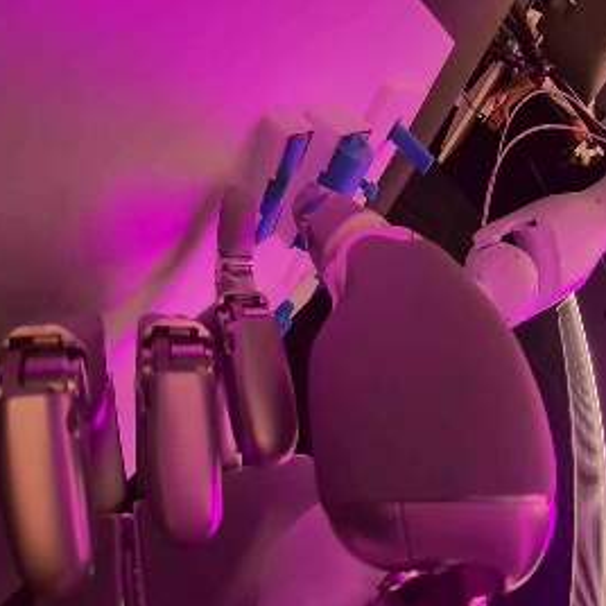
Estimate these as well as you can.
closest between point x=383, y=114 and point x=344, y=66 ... Point x=344, y=66
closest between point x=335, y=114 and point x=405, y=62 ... Point x=335, y=114
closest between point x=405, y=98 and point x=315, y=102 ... Point x=315, y=102
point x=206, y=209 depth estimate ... 0.119 meters
